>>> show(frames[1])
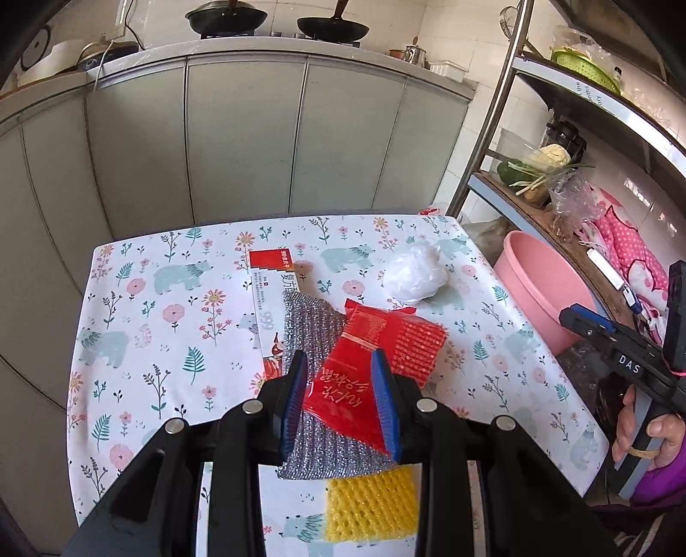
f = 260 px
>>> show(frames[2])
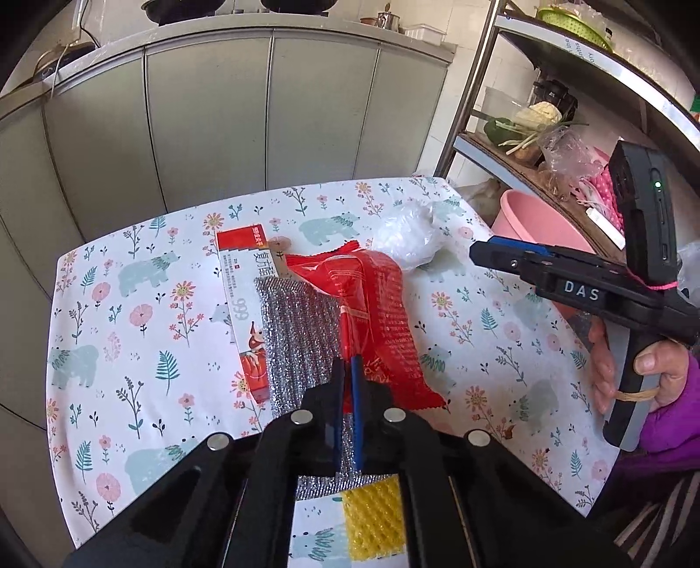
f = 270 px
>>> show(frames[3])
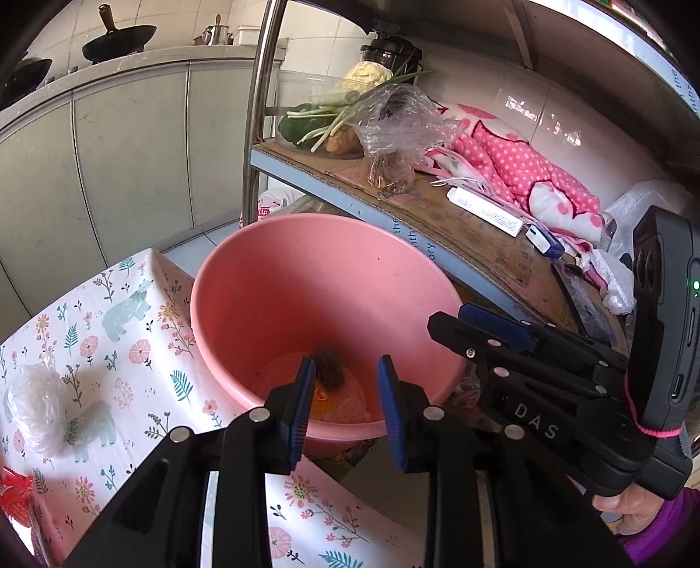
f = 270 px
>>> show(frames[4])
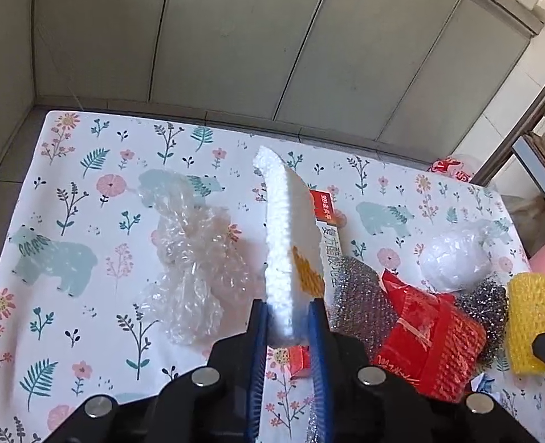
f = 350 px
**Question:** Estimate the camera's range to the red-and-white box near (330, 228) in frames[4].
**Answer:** Around 0.251 m.

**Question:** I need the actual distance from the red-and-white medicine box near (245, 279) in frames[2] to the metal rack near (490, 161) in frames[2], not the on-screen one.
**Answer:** Somewhere around 0.626 m.

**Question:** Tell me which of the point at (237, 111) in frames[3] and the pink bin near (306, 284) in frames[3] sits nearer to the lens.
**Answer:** Pretty sure it's the pink bin near (306, 284) in frames[3].

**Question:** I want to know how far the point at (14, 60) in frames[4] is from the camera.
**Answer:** About 0.646 m from the camera.

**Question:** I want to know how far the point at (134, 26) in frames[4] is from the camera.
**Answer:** Roughly 0.772 m.

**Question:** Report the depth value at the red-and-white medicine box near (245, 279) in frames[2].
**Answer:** It's about 0.178 m away.

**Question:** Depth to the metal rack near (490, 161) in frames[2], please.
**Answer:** Roughly 0.525 m.

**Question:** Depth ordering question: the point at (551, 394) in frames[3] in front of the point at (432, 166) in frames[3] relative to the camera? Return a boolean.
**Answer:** True

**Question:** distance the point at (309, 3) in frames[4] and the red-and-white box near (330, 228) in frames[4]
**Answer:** About 0.799 m, straight-line.

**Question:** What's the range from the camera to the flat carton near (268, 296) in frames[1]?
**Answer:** Approximately 0.210 m.

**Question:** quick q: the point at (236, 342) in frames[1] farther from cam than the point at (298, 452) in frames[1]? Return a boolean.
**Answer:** True

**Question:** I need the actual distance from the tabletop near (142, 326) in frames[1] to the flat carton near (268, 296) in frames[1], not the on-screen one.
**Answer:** Around 0.125 m.

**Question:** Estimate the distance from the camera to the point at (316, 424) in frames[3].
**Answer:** It's 0.130 m away.

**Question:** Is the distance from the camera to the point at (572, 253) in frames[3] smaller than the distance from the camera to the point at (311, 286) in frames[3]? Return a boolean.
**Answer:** False

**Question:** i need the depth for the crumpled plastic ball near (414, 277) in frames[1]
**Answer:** Approximately 0.247 m.

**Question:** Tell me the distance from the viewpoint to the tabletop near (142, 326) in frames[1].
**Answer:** It's 0.187 m away.

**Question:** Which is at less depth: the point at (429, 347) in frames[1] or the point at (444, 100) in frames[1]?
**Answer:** The point at (429, 347) in frames[1], it seems.

